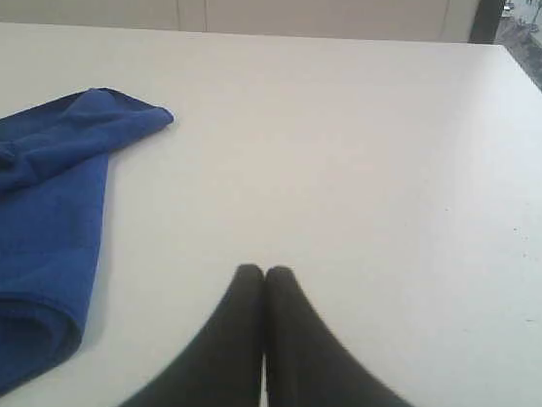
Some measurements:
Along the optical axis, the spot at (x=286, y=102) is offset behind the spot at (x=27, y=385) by 0.260 metres.
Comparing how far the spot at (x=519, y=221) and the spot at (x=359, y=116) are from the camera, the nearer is the spot at (x=519, y=221).
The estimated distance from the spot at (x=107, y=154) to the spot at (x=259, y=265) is 0.186 metres.
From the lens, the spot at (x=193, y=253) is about 0.348 metres away.
